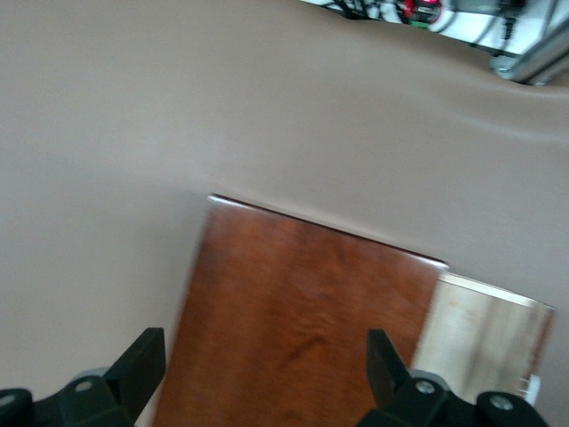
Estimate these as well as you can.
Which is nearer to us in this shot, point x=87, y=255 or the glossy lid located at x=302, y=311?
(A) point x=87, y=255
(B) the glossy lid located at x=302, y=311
B
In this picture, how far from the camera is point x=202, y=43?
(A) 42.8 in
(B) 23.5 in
B
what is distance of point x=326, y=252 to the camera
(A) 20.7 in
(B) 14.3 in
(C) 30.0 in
B
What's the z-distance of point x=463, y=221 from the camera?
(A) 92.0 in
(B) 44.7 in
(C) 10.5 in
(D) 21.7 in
D
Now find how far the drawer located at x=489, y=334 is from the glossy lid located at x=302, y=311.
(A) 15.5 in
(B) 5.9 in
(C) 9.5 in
C
